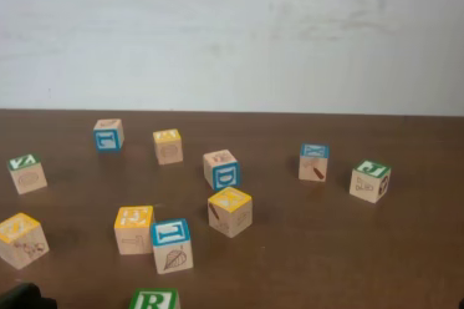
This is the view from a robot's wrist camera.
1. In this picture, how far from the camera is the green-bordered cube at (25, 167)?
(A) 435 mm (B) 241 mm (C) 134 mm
A
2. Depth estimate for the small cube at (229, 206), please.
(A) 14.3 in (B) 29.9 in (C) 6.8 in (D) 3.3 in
A
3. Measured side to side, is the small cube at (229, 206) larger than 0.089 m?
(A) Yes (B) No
B
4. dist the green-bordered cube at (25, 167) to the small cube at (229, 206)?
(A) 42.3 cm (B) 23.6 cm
B
